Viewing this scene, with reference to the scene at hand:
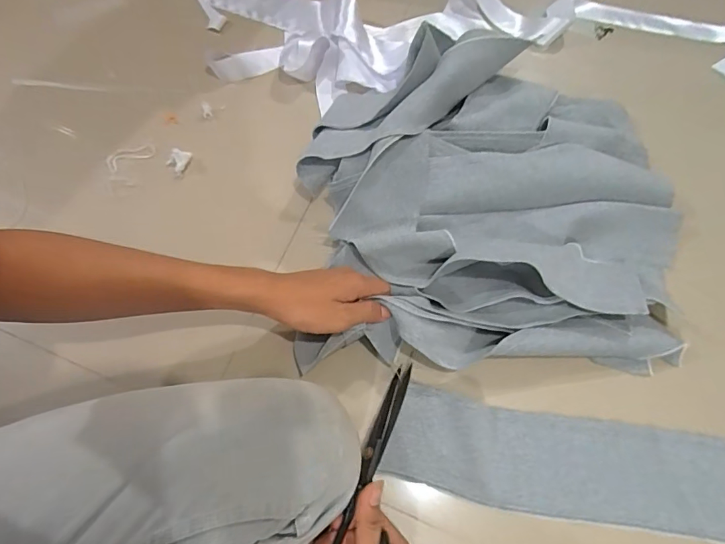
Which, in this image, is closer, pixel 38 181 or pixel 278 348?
pixel 278 348

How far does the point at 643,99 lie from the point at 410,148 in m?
0.40

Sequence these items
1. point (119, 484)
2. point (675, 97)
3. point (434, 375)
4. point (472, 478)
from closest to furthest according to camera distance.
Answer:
1. point (119, 484)
2. point (472, 478)
3. point (434, 375)
4. point (675, 97)

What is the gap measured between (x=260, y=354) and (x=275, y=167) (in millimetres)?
246

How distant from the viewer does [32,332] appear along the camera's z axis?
1.613 feet

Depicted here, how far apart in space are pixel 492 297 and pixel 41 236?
0.43m

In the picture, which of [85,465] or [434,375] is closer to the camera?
[85,465]

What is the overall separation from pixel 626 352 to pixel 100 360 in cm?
57.3

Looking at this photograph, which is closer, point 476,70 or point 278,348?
point 278,348

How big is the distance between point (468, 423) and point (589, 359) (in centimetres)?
16.1

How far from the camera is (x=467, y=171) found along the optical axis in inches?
21.36

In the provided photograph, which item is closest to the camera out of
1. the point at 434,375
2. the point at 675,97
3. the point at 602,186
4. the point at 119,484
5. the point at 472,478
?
the point at 119,484

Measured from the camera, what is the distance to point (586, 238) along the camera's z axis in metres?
0.55

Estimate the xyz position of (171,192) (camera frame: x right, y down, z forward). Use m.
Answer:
(-0.246, -0.102, 0.573)

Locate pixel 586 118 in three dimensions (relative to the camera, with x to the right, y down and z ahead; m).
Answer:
(0.292, -0.200, 0.605)

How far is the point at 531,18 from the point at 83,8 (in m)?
0.72

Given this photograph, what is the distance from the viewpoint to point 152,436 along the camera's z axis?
0.33 metres

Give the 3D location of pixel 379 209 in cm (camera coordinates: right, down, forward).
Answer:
(2.0, -7.2, 52.8)

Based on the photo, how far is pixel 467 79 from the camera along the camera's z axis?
57.0 cm

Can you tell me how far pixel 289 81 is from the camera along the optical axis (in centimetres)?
63.5

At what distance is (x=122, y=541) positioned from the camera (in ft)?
1.00

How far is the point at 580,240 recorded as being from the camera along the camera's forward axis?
547 millimetres

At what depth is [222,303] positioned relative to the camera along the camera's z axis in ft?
1.33
